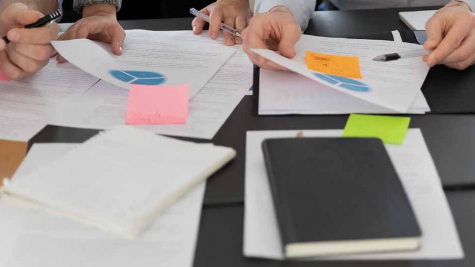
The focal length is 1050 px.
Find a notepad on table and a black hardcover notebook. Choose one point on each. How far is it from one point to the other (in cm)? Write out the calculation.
Notepad on table: at (120, 178), depth ≈ 108.6 cm
Black hardcover notebook: at (339, 197), depth ≈ 104.2 cm
Difference across the image ≈ 22.4 cm
Depth difference = 108.6 - 104.2 = 4.4 cm
Distance = √(difference across the image² + depth difference²) = √(22.4² + 4.4²) = 22.8 cm
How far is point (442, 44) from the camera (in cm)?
134.2
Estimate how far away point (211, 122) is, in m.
1.230
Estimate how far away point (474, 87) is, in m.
1.310
